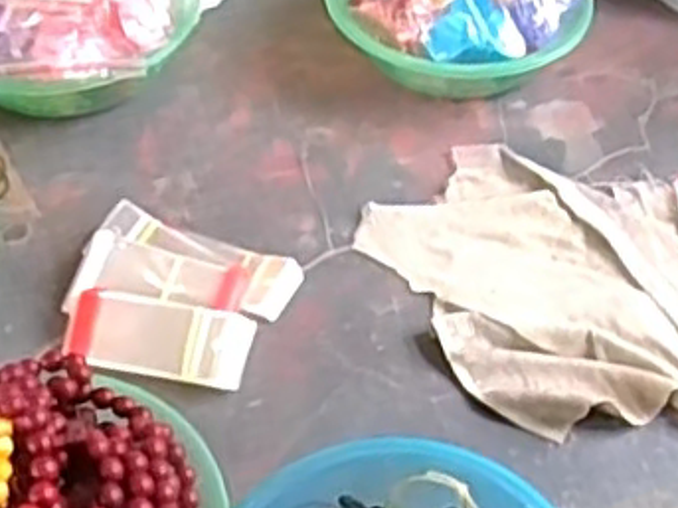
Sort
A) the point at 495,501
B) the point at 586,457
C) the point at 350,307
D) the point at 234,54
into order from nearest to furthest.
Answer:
1. the point at 495,501
2. the point at 586,457
3. the point at 350,307
4. the point at 234,54

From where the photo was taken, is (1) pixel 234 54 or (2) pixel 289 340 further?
(1) pixel 234 54

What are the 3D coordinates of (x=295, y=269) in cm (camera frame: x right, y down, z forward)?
(-3.3, 1.2, 86.0)

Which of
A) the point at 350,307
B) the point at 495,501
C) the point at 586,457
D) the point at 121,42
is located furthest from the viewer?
the point at 121,42

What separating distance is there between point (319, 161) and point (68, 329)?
0.264 metres

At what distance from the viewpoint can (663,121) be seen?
3.348 ft

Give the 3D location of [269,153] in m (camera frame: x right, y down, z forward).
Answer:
(-0.059, -0.087, 0.972)

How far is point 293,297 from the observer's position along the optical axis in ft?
2.810

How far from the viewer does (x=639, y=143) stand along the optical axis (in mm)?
996

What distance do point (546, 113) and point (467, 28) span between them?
12.2 centimetres

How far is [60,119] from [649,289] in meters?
0.522

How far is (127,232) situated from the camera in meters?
0.867

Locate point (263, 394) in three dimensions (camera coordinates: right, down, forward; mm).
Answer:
(-53, 100, 804)

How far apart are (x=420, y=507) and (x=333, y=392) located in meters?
0.135

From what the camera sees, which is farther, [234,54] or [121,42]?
[234,54]

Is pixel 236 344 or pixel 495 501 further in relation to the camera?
pixel 236 344

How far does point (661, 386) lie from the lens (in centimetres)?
79.5

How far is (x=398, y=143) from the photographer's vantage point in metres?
0.982

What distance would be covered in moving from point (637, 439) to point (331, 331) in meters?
0.238

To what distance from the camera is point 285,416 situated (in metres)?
0.793

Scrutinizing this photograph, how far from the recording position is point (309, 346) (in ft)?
2.727

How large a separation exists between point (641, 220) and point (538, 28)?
7.55 inches

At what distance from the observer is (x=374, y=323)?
84.1cm
